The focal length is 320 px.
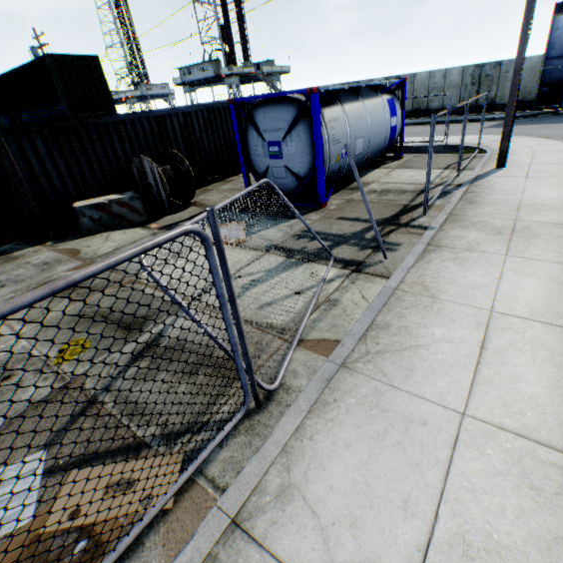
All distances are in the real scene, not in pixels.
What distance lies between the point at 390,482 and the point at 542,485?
1159mm

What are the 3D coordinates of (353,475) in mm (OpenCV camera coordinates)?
(626, 1654, 2761)

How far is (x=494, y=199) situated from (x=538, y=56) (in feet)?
72.0

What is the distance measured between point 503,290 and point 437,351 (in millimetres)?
1796

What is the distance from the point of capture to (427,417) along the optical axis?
311 cm

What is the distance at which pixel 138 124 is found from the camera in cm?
1069

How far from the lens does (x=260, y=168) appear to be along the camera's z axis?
9799 mm

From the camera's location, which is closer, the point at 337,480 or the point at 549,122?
the point at 337,480

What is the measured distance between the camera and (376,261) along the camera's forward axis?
5.94 m

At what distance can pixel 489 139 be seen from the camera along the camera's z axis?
14.8 meters

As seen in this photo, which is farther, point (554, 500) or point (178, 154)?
point (178, 154)

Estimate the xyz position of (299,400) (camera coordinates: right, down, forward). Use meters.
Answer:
(0.21, 1.29, 3.50)

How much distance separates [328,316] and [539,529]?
2.95 m

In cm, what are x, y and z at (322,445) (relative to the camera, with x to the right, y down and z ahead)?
(40, 153, 303)

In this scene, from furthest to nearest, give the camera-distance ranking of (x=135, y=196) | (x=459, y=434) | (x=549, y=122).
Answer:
(x=549, y=122) → (x=135, y=196) → (x=459, y=434)

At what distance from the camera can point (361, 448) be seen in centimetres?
295

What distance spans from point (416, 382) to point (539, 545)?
150cm

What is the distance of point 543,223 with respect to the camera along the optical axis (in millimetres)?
6383

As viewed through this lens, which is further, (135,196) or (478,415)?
(135,196)

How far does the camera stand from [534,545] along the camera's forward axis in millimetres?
2192

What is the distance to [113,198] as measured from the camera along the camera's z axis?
31.2 ft

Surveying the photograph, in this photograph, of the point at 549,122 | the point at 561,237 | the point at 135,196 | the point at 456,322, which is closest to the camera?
the point at 456,322

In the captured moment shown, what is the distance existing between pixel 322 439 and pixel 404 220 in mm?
5898
